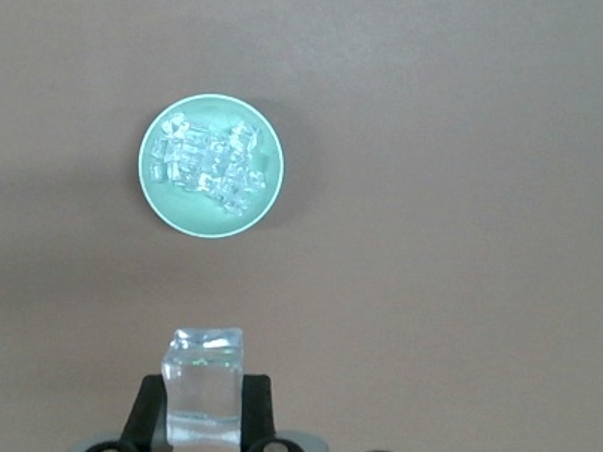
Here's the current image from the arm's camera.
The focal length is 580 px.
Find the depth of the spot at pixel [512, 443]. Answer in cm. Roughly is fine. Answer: 69 cm
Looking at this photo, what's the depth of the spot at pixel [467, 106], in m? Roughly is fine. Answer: 0.59 m
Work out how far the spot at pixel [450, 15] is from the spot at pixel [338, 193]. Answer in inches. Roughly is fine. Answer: 8 in
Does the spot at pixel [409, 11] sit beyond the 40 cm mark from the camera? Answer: yes
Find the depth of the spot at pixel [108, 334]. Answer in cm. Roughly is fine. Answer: 61 cm
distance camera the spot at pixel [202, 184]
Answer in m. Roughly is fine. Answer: 0.56 m
